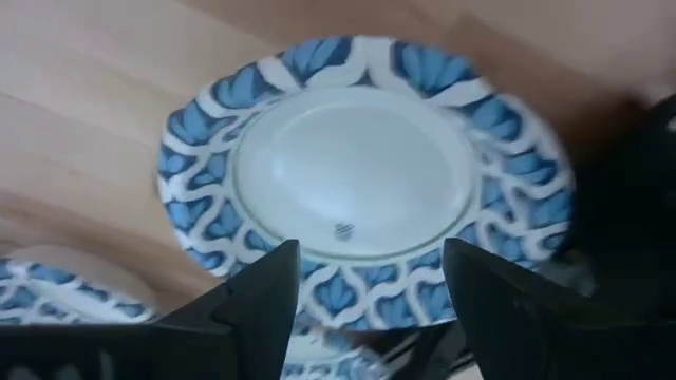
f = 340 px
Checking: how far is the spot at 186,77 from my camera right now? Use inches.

6.4

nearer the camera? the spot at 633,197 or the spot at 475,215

spot at 633,197

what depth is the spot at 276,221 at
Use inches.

8.7

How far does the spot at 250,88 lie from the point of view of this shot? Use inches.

4.5

